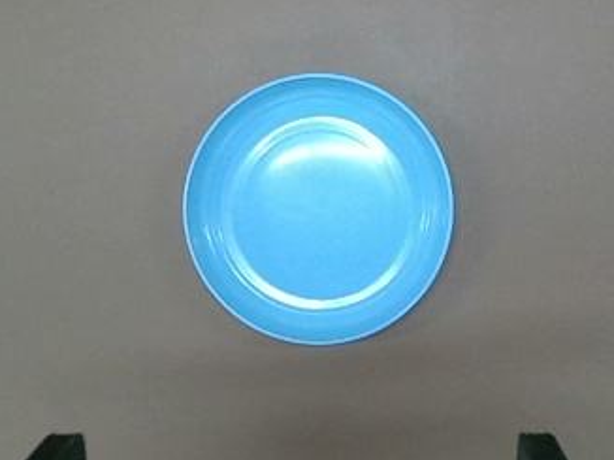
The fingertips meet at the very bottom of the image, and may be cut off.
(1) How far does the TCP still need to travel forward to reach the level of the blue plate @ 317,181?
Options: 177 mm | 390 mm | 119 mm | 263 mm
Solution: 390 mm
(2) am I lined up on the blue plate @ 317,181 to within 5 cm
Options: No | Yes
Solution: Yes
